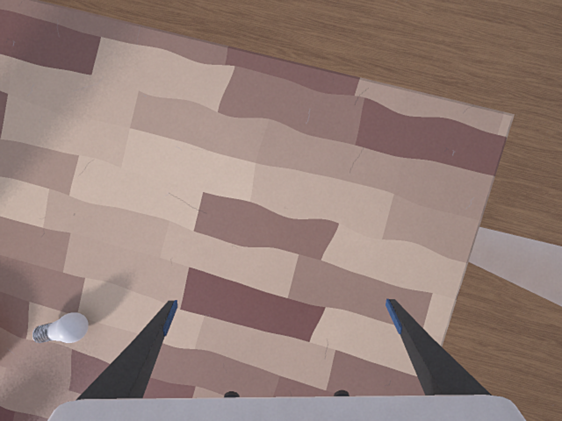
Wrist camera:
the bulb distance (gripper tips) - 15.6cm
TCP vertical move in camera frame for point [123, 200] - Up
point [129, 82] alignment move from the gripper's centerline - Left by 9.9cm; up by 9.6cm
sideways alignment to point [286, 297] - Right by 0.4cm
fingers to point [123, 200] forward along the approach axis - 8.5cm
TCP to point [286, 297] along tool axis - 5.4cm
